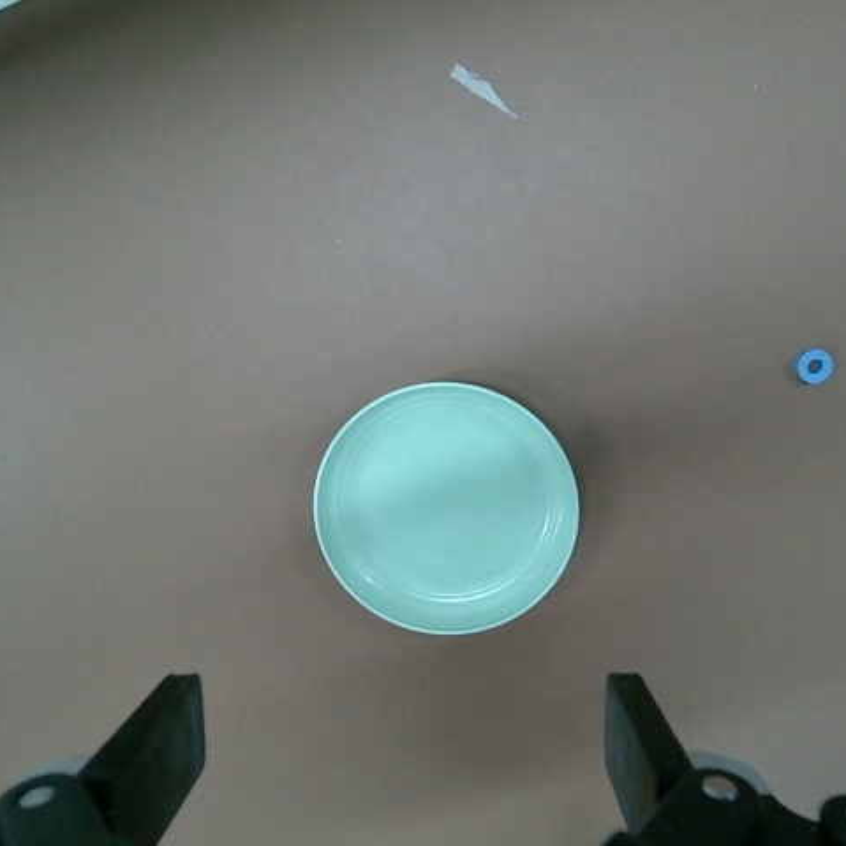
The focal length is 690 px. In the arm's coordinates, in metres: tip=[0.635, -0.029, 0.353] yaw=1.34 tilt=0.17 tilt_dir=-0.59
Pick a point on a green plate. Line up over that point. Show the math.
Green plate: at (446, 489)
Spot straight below the gripper: (463, 399)
Offset right in the image: about -0.013 m
Offset up in the image: about -0.070 m
Image right, in the arm's axes = (cos(yaw), sin(yaw)) = (cos(1.34), sin(1.34)) = (0.229, 0.973)
Image up, in the arm's axes = (-sin(yaw), cos(yaw)) = (-0.973, 0.229)
Move = offset right * image right + offset up * image up = -0.013 * (0.229, 0.973) + (-0.070) * (-0.973, 0.229) = (0.065, -0.029) m
Target = tip + move = (0.635, -0.029) + (0.065, -0.029) = (0.700, -0.058) m
Distance to move = sqrt(0.065^2 + (-0.029)^2) = 0.071 m
Lined up before moving (within 0.02 m)? 0.071 >= 0.02, so no
